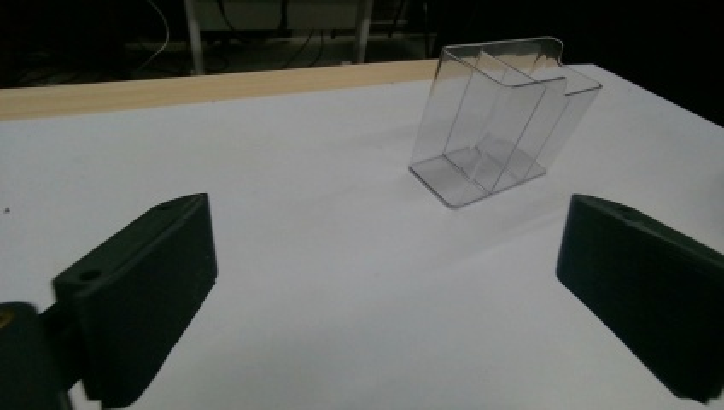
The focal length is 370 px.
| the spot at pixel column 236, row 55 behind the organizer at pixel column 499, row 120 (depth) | 163.2 centimeters |
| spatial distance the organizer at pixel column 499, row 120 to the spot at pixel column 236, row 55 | 191.8 centimeters |
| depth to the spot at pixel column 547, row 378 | 19.7 centimeters |
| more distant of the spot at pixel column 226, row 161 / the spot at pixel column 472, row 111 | The spot at pixel column 226, row 161 |
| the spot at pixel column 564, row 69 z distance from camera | 30.5 centimeters |
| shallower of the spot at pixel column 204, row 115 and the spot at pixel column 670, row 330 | The spot at pixel column 670, row 330 |
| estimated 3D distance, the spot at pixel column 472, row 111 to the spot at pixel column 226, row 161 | 18.5 centimeters |
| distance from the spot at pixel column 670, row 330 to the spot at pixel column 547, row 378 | 14.8 centimeters |
